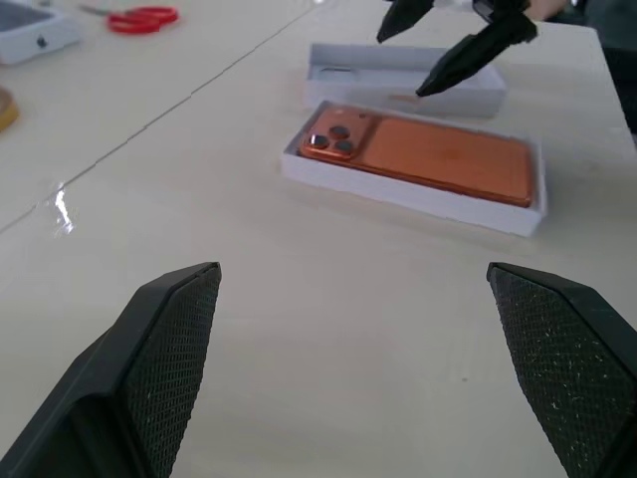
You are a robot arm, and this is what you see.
**Question:** What is the distance between the camera and the phone at (428, 159)? [meters]
**Answer:** 0.269

**Question:** Where along the depth axis is pixel (129, 352), counting from the camera? [meters]
**Answer:** 0.061

**Question:** I want to know how far the shallow white box at (395, 194) is from the camera. [meters]
**Answer:** 0.264

**Question:** Would you say pixel (493, 197) lies more than 0.4 m from where the camera is?
**Answer:** Nope

**Question:** Estimate the distance between the camera and pixel (444, 199). [meters]
**Answer:** 0.253

**Question:** Guess how far pixel (205, 289) is from the lens. [meters]
**Answer:** 0.092

**Question:** What depth would a depth sensor at the camera report for pixel (324, 120)? [meters]
**Answer:** 0.300

